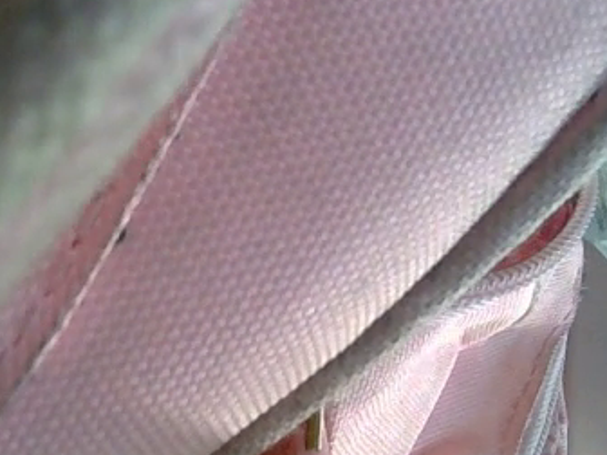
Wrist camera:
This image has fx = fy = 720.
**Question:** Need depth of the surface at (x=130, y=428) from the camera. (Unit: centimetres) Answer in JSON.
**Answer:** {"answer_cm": 5.6}

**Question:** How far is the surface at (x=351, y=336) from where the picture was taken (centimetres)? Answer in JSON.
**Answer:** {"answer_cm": 6.4}

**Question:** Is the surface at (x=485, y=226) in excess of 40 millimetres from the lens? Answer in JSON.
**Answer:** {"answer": true}

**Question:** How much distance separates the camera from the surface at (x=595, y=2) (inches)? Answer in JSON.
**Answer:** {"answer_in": 2.3}

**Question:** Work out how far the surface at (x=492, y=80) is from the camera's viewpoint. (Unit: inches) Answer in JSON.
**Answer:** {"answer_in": 2.3}

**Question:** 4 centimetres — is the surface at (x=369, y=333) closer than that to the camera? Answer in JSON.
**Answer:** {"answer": false}

